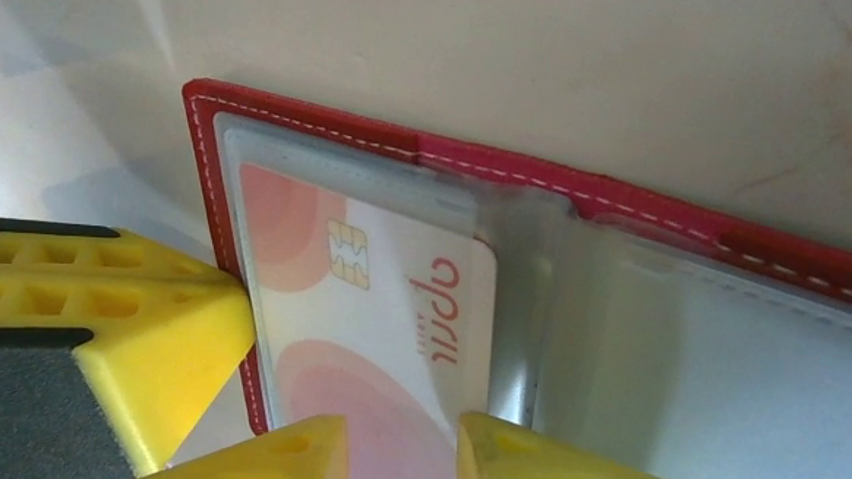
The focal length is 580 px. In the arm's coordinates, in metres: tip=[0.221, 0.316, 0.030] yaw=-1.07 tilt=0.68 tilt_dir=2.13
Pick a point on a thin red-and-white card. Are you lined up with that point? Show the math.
Thin red-and-white card: pixel (369, 369)
Going straight down, the gripper lands at: (429, 418)
Error right in the picture ≈ -0.013 m
Error up in the picture ≈ 0.004 m
Picture right, in the arm's axes = (cos(yaw), sin(yaw)) = (cos(-1.07), sin(-1.07)) = (0.480, -0.877)
Picture up, in the arm's axes = (-sin(yaw), cos(yaw)) = (0.877, 0.480)
Move = error right * picture right + error up * picture up = -0.013 * (0.480, -0.877) + 0.004 * (0.877, 0.480) = (-0.003, 0.013) m
Target = tip + move = (0.221, 0.316) + (-0.003, 0.013) = (0.218, 0.329) m
Length of the move = sqrt((-0.003)^2 + 0.013^2) = 0.013 m
Lined up (within 0.02 m)? 0.013 < 0.02, so yes
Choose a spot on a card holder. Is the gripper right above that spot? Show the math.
Card holder: pixel (631, 201)
Going straight down, the gripper lands at: (429, 418)
Error right in the picture ≈ 0.023 m
Error up in the picture ≈ 0.046 m
Picture right, in the arm's axes = (cos(yaw), sin(yaw)) = (cos(-1.07), sin(-1.07)) = (0.480, -0.877)
Picture up, in the arm's axes = (-sin(yaw), cos(yaw)) = (0.877, 0.480)
Move = error right * picture right + error up * picture up = 0.023 * (0.480, -0.877) + 0.046 * (0.877, 0.480) = (0.051, 0.002) m
Target = tip + move = (0.221, 0.316) + (0.051, 0.002) = (0.272, 0.318) m
Length of the move = sqrt(0.051^2 + 0.002^2) = 0.051 m
Lined up (within 0.02 m)? 0.051 >= 0.02, so no
